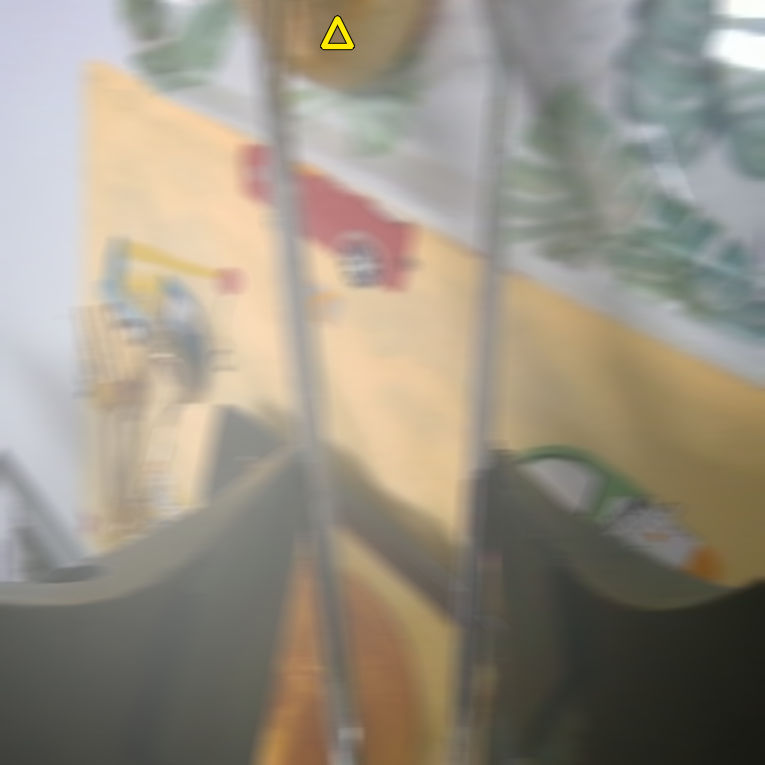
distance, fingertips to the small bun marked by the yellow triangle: 5 inches
